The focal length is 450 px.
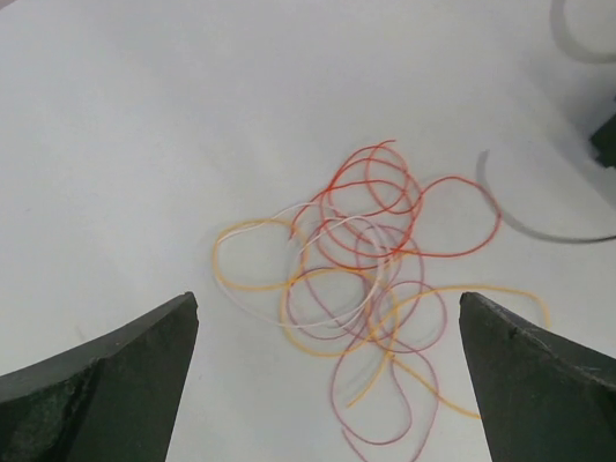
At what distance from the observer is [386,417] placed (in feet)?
1.241

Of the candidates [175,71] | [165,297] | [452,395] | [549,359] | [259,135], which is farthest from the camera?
[175,71]

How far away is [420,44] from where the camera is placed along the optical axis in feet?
1.515

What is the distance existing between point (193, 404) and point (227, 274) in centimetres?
12.1

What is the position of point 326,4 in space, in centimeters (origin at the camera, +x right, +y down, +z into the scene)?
(2.0, -24.2, 48.9)

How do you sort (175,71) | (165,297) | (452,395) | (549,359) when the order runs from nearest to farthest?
(549,359) < (452,395) < (165,297) < (175,71)

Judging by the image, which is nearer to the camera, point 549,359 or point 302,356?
point 549,359

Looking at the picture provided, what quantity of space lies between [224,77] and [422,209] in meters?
0.248

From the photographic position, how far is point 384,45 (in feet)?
1.531

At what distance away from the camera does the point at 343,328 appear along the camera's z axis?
15.79 inches

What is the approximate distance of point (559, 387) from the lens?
80 millimetres

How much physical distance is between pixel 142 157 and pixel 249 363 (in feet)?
0.771

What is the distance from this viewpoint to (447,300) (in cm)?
39.5

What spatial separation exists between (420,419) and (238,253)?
0.221 meters

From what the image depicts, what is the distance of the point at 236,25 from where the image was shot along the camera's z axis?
0.497 metres

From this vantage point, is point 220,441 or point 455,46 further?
point 455,46

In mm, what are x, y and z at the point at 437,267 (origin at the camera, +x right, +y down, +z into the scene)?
(118, 33, 403)

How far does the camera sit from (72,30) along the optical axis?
52.5cm

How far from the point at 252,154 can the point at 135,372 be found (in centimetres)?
37.0

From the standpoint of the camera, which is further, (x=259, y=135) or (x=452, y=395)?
(x=259, y=135)

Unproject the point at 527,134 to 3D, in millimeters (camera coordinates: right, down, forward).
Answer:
(210, -92, 423)

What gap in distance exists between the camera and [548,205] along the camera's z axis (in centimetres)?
40.4

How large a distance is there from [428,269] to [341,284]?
80 millimetres
